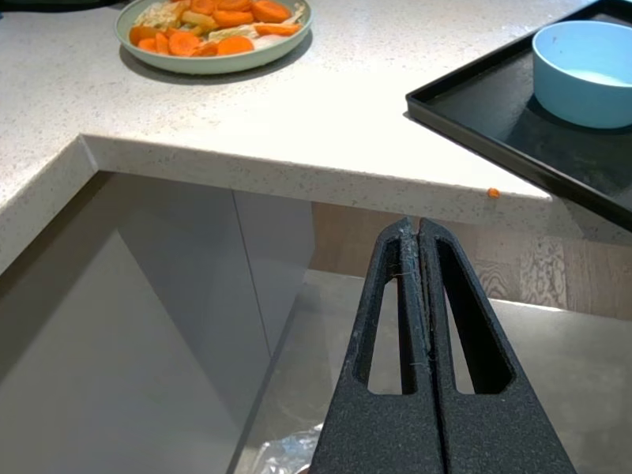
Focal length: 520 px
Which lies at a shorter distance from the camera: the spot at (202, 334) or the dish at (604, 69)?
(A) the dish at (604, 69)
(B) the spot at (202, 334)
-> A
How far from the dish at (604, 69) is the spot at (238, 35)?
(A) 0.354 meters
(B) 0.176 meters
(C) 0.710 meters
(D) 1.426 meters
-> A
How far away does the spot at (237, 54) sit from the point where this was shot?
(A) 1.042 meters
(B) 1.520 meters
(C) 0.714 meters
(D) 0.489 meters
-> D
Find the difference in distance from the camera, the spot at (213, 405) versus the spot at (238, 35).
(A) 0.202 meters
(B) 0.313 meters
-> B
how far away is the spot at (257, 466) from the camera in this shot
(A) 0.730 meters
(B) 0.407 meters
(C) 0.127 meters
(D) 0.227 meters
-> A
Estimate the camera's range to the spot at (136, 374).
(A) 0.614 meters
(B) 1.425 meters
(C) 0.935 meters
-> A
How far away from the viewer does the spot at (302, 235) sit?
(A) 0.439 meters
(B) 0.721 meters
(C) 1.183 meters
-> C
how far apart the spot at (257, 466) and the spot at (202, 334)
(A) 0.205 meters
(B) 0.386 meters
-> A
